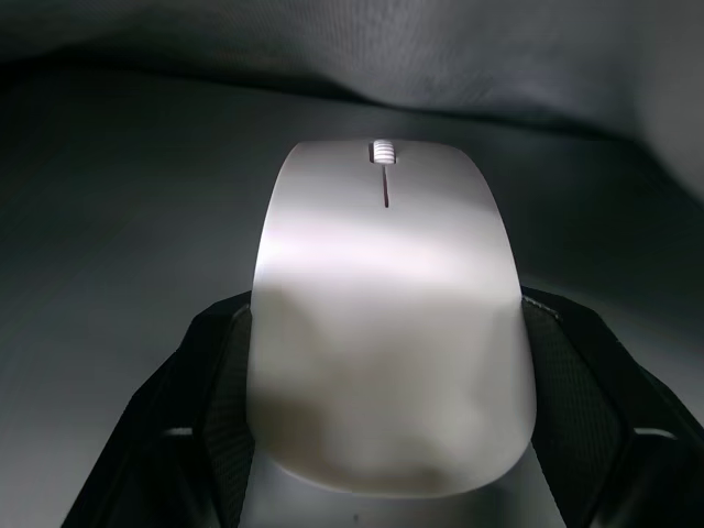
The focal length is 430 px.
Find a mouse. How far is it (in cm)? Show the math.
Position in the image: (392, 385)
Edges: (252, 318), (521, 318)
Span in pixels = 521 − 252 = 269 px
Physical span ≈ 5.3 cm
Distance from the camera = focal length × physical span ÷ span in pixels = 430 × 5.3 ÷ 269 = 8.5 cm
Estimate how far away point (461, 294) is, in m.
0.083
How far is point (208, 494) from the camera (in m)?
0.063
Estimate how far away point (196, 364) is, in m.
0.067
